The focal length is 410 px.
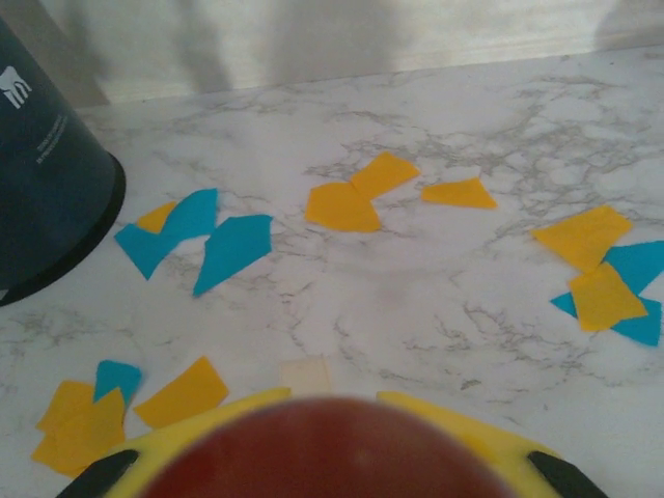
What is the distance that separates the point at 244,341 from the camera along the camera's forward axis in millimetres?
328

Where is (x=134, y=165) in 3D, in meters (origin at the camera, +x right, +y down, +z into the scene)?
(-0.234, -0.103, 0.481)

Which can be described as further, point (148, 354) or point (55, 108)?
point (55, 108)

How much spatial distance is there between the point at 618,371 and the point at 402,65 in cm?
40.4

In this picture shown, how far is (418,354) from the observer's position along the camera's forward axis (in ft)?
0.988

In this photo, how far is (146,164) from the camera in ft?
1.568

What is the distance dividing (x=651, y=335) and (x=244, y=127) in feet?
1.452

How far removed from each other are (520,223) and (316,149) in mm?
222

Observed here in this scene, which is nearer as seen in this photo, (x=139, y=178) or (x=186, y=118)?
(x=139, y=178)

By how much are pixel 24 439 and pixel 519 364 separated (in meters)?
0.371

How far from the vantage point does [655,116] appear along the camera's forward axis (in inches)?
15.92

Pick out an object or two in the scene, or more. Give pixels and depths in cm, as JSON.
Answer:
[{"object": "flimsy paper scraps", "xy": [342, 208], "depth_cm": 39.5}]

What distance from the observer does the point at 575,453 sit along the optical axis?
0.822 ft

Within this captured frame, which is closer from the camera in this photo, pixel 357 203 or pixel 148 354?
pixel 148 354

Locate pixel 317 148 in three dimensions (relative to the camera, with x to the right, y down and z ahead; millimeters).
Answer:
(-15, -114, 450)

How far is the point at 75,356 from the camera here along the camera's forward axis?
34.2cm

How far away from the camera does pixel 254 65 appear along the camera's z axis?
514 millimetres

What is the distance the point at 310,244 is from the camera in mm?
375
